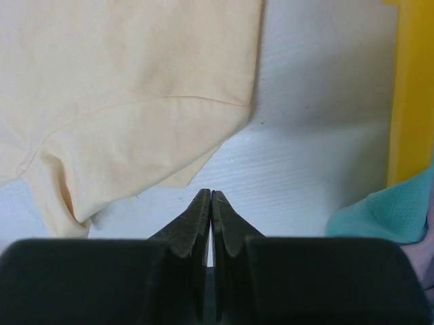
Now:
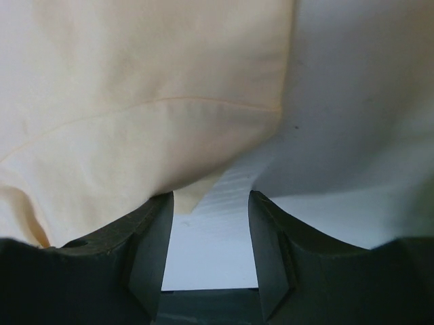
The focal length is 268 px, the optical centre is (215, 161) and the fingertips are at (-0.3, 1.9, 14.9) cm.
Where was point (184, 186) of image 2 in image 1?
[184, 165]
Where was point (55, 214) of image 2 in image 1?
[86, 174]
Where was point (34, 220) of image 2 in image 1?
[64, 184]
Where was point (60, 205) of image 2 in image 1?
[91, 167]
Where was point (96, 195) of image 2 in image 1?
[118, 161]
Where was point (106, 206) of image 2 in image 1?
[124, 170]
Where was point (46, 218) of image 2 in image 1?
[76, 178]
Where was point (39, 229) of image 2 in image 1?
[67, 192]
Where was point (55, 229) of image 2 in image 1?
[82, 187]
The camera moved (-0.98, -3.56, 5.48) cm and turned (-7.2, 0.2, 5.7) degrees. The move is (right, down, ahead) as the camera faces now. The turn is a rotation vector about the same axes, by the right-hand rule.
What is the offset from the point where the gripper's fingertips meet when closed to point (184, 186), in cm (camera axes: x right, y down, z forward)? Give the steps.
Same point in image 1: (184, 165)
Lens distortion: small
Without the rotation = (184, 165) rotated by (7.2, -0.2, -5.7) degrees = (182, 134)
Disparity in y = 134 - 186 = -52 px
Pixels from centre = 134 - 161 = -27 px
Depth = (focal length × move down - pixels from centre × move ahead) / disparity = (268 × (-3.56) - (-27) × 5.48) / (-52) = (-954.08 - (-147.96)) / (-52) = -806.12 / (-52) = 15.5 cm
Right of the camera = (x - centre x) × depth / focal length = (184 - 215) × 15.5 / 268 = -1.8 cm
Down from the camera = (y - centre y) × depth / focal length = (186 - 161) × 15.5 / 268 = 1.4 cm
From the fingertips = (right, down, depth) - fingertips = (-1.8, 1.4, 15.5) - (-0.3, 1.9, 14.9) = (-1.5, -0.5, 0.6) cm
Between the fingers? maybe
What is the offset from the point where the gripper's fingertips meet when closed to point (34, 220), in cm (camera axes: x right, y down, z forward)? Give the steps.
Same point in image 1: (64, 184)
Lens distortion: small
Without the rotation = (64, 184) rotated by (7.2, -0.2, -5.7) degrees = (65, 165)
Disparity in y = 165 - 220 = -55 px
Pixels from centre = 165 - 161 = 4 px
Depth = (focal length × move down - pixels from centre × move ahead) / disparity = (268 × (-3.56) - 4 × 5.48) / (-55) = (-954.08 - 21.92) / (-55) = -976 / (-55) = 17.7 cm
Right of the camera ≈ -12.2 cm
Down from the camera ≈ 3.9 cm
From the fingertips = (right, down, depth) - fingertips = (-12.2, 3.9, 17.7) - (-0.3, 1.9, 14.9) = (-11.9, 2.0, 2.8) cm
Between the fingers? no
